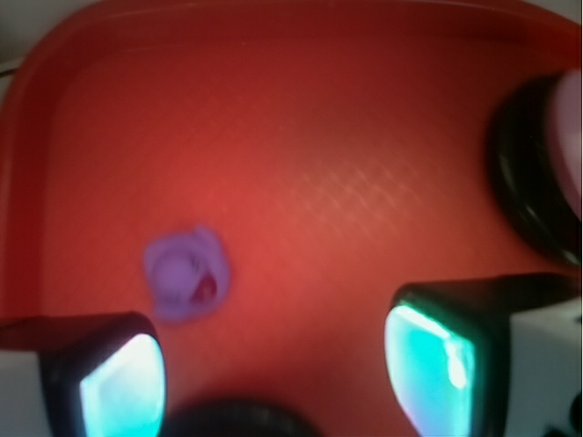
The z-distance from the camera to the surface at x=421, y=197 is 0.123 m.
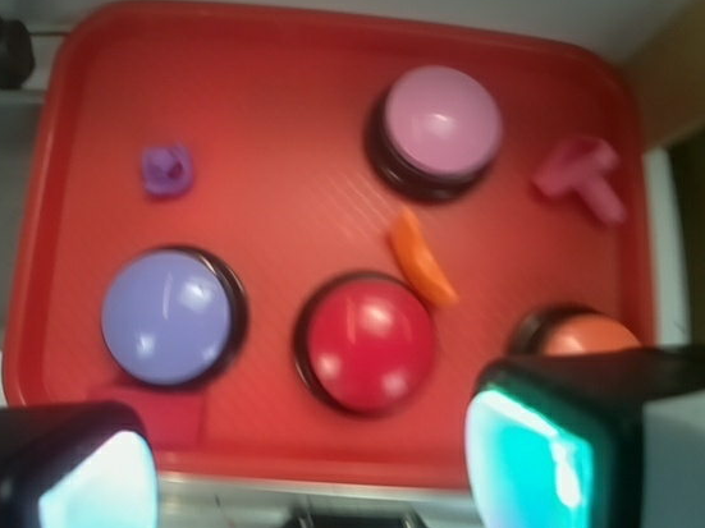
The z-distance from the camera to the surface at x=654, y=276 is 0.286 m.
